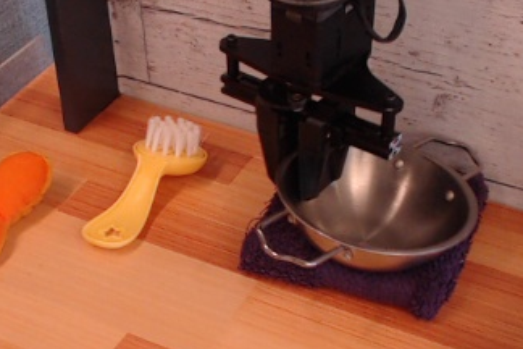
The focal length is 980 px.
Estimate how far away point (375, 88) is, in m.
0.45
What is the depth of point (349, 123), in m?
0.46
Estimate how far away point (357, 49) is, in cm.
46.5
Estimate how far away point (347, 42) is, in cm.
45.4
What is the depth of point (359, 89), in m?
0.45
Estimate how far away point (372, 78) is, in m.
0.46
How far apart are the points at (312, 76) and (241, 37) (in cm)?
5.6
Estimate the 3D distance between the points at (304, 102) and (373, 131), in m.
0.04
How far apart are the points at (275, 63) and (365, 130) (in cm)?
5.2
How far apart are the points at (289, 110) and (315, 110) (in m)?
0.01
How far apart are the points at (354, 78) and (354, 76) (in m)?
0.001
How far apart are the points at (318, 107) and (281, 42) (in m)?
0.04
